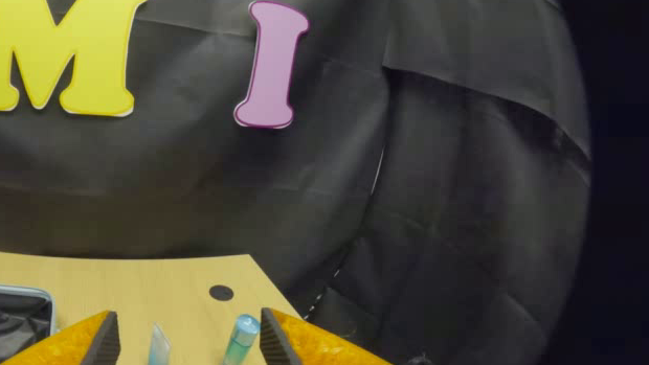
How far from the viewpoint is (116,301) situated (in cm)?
54.6

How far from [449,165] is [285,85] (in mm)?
521

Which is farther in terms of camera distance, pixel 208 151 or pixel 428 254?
pixel 428 254

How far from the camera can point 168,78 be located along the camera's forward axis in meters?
0.618

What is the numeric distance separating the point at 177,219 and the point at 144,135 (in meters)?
0.241

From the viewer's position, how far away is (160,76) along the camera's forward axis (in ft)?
1.996

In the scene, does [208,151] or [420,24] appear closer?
[208,151]

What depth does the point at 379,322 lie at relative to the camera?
41.09 inches

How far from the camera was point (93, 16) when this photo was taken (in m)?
0.485

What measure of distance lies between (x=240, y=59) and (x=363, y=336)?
101.4 centimetres

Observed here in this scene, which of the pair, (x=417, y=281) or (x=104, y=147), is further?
(x=417, y=281)

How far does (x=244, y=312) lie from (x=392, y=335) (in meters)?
0.576

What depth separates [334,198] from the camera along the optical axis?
1.018 metres

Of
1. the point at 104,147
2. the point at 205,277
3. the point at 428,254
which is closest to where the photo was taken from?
the point at 104,147

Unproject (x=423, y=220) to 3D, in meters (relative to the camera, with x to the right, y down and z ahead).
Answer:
(0.303, 0.117, 0.995)

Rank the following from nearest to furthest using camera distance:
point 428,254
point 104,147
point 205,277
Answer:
point 104,147
point 205,277
point 428,254

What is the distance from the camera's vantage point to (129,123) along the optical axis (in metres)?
0.598

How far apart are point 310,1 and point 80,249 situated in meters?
0.884

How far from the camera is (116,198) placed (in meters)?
0.630

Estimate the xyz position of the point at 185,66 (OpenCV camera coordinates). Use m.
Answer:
(-0.265, -0.277, 0.630)

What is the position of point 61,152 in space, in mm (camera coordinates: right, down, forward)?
(-505, -77, 527)

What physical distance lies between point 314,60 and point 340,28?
15.0cm

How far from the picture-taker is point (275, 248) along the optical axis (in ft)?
3.127
